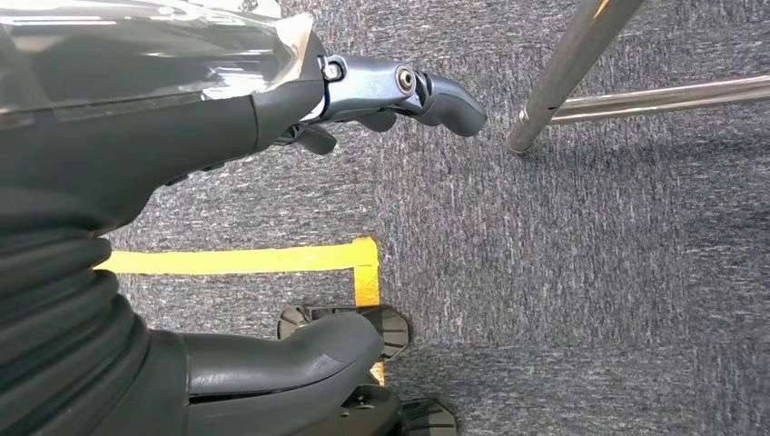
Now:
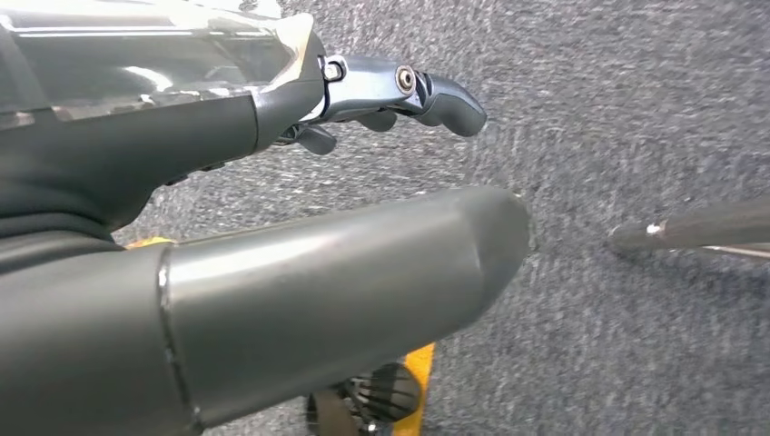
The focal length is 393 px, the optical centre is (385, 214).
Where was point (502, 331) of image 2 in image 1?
[436, 254]
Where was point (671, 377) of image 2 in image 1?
[592, 256]
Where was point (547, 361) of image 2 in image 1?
[481, 272]
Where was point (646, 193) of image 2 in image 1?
[535, 96]
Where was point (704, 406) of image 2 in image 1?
[626, 274]
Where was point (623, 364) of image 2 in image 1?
[549, 256]
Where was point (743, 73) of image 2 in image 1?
out of view
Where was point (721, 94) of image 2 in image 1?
out of view
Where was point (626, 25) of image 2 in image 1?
out of view
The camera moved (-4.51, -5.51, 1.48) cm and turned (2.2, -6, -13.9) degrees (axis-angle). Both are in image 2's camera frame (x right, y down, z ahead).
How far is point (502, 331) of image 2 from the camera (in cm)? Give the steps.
Same point in image 1: (436, 254)
Lens distortion: small
With the camera's turn undone = (436, 254) rotated by (-2.2, 6, 13.9) degrees = (465, 286)
Disparity in y = 286 − 331 = -45 px
Pixels from centre = 286 − 214 = 72 px
Depth = (focal length × move down − pixels from centre × move ahead) ÷ disparity = (393 × (-5.51) − 72 × 1.48) ÷ (-45) = (-2165.43 − 106.56) ÷ (-45) = -2271.99 ÷ (-45) = 50.5 cm
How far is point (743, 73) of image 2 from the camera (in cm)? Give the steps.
Same point in image 1: out of view, so can't triangulate
Estimated depth ≈ 50.2 cm
